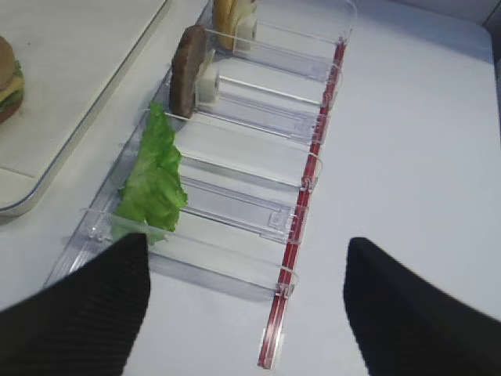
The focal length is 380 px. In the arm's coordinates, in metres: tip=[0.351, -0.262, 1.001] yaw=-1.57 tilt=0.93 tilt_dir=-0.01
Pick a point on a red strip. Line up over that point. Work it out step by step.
Red strip: at (274, 329)
Going straight down, the gripper lands at: (242, 348)
Gap right in the image: about 0.026 m
Gap up in the image: about 0.014 m
Image right, in the arm's axes = (cos(yaw), sin(yaw)) = (cos(-1.57), sin(-1.57)) = (0.001, -1.000)
Image up, in the arm's axes = (-sin(yaw), cos(yaw)) = (1.000, 0.001)
Move = gap right * image right + gap up * image up = 0.026 * (0.001, -1.000) + 0.014 * (1.000, 0.001) = (0.014, -0.026) m
Goal = tip + move = (0.351, -0.262) + (0.014, -0.026) = (0.365, -0.288) m
Length of the move = sqrt(0.014^2 + (-0.026)^2) = 0.030 m
Already lined up (within 0.02 m)? 0.030 >= 0.02, so no
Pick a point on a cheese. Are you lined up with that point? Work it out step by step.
Cheese: at (18, 82)
Going straight down, the gripper lands at: (242, 348)
Gap right in the image: about -0.215 m
Gap up in the image: about 0.222 m
Image right, in the arm's axes = (cos(yaw), sin(yaw)) = (cos(-1.57), sin(-1.57)) = (0.001, -1.000)
Image up, in the arm's axes = (-sin(yaw), cos(yaw)) = (1.000, 0.001)
Move = gap right * image right + gap up * image up = -0.215 * (0.001, -1.000) + 0.222 * (1.000, 0.001) = (0.222, 0.215) m
Goal = tip + move = (0.351, -0.262) + (0.222, 0.215) = (0.573, -0.047) m
Length of the move = sqrt(0.222^2 + 0.215^2) = 0.309 m
Lined up (within 0.02 m)? 0.309 >= 0.02, so no
